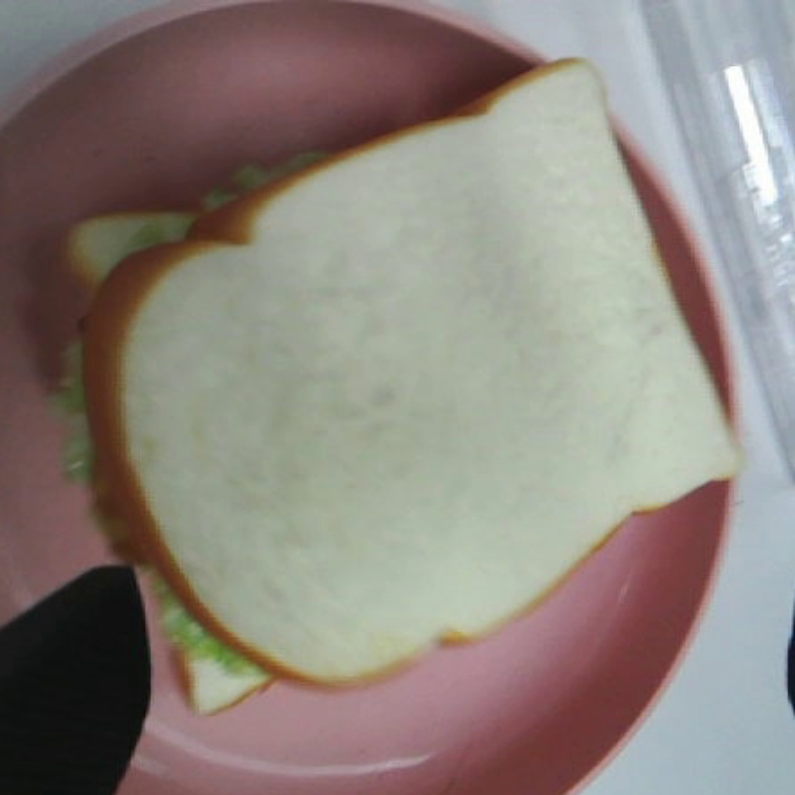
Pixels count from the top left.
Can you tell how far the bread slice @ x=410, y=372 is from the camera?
17.5 centimetres
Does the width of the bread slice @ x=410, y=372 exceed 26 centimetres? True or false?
false
